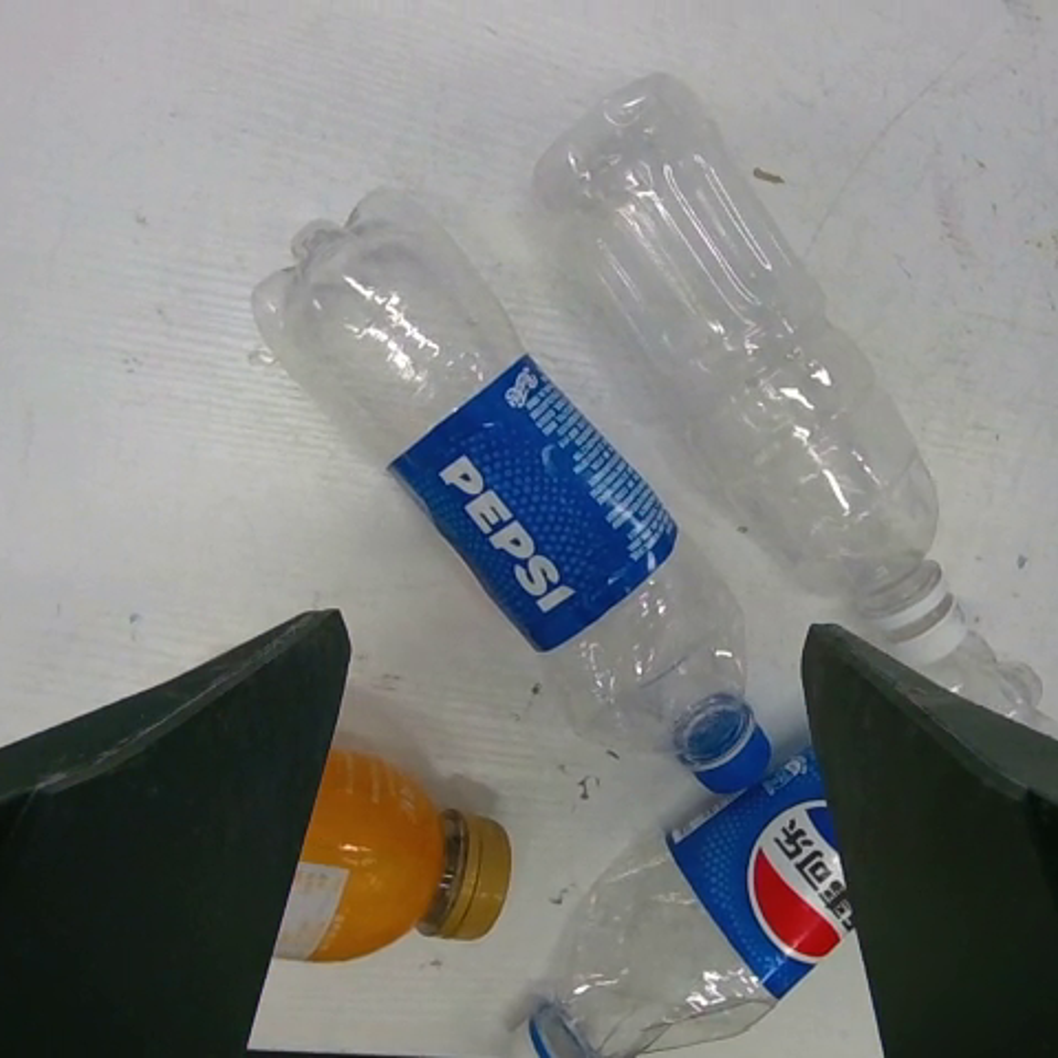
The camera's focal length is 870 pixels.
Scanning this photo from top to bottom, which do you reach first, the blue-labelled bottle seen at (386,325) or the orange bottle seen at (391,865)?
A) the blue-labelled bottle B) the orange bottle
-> A
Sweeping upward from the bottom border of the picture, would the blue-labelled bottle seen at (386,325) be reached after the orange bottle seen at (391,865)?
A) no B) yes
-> B
